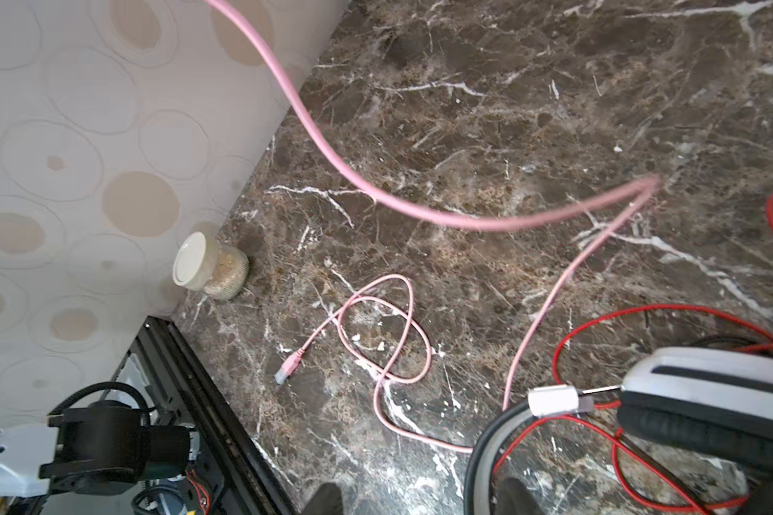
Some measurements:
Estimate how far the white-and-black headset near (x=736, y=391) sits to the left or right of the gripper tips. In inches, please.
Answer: 6.0 in to the right, approximately.
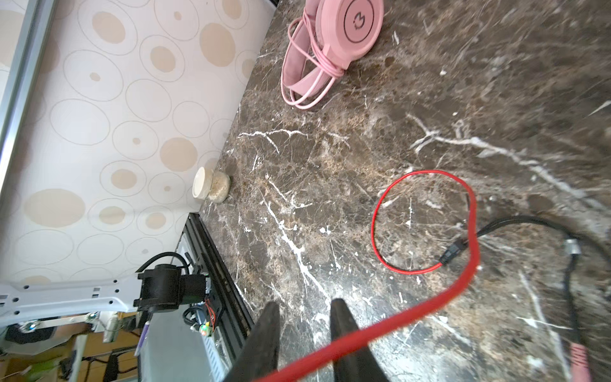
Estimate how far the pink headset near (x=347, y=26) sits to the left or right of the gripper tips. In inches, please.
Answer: 2.6 in to the right, approximately.
